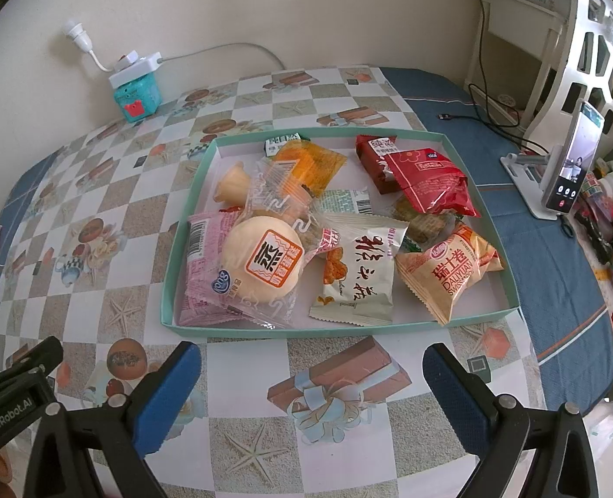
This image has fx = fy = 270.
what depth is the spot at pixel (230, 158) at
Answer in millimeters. 314 mm
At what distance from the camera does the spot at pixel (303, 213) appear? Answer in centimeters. 18.1 cm
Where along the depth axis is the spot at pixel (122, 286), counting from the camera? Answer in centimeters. 22.9 cm
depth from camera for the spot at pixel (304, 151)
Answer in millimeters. 221 mm
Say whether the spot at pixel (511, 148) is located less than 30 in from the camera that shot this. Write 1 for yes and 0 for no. 1
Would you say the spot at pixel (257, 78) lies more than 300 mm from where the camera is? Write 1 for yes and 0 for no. 1
